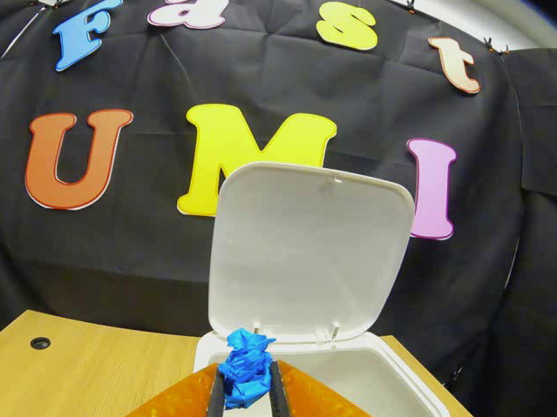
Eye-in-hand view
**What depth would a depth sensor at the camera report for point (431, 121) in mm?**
688 millimeters, roughly.

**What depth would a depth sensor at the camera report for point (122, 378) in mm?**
420 millimeters, roughly.

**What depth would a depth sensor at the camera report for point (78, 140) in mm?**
541 millimeters, roughly.

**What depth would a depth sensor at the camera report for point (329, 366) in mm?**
261 millimeters, roughly.

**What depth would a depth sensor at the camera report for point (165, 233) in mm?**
588 millimeters, roughly.

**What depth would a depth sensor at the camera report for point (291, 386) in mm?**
104 millimeters, roughly.

